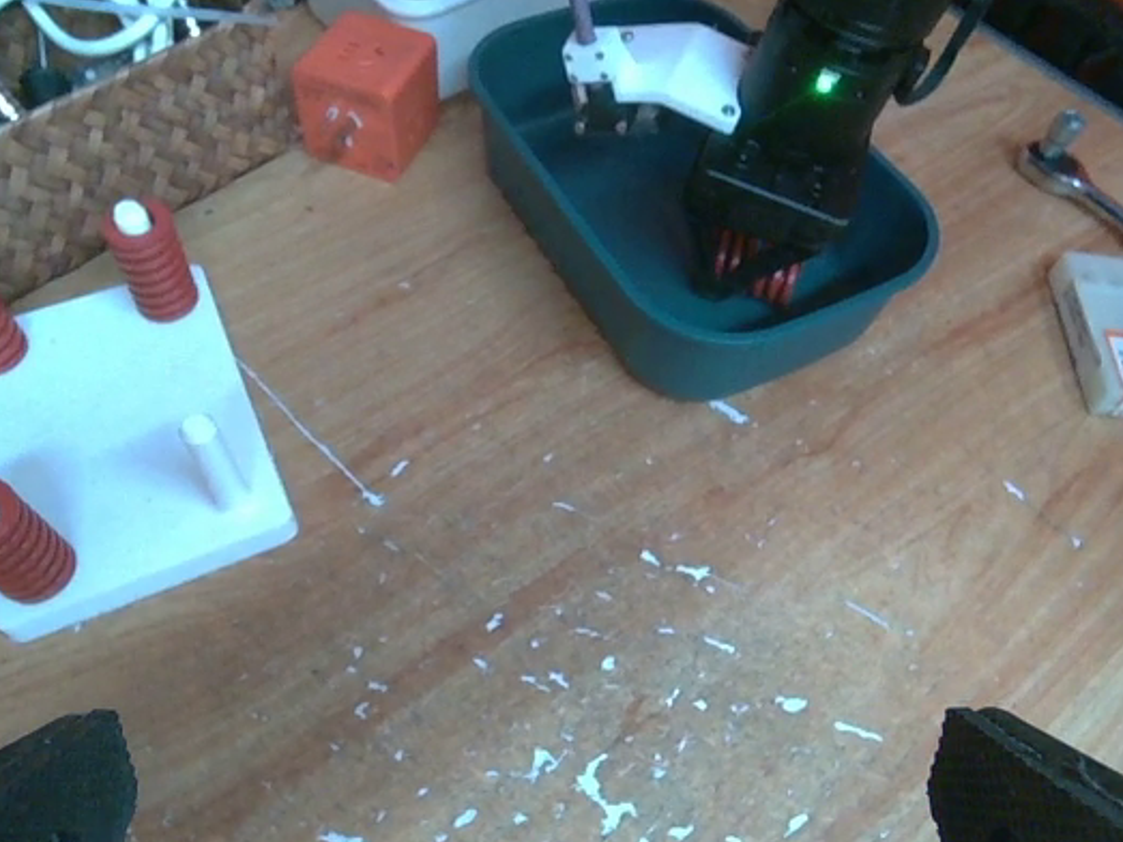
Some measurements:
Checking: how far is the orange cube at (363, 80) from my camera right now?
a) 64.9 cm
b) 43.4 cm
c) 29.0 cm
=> b
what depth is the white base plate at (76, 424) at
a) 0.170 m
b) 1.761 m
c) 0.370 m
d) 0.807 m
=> c
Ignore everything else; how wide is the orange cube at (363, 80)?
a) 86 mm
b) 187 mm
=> a
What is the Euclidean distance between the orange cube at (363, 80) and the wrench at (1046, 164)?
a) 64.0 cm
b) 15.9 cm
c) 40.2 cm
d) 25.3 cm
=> c
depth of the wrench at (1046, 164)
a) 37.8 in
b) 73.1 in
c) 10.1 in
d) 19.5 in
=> d
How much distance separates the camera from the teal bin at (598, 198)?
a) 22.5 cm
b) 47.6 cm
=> b
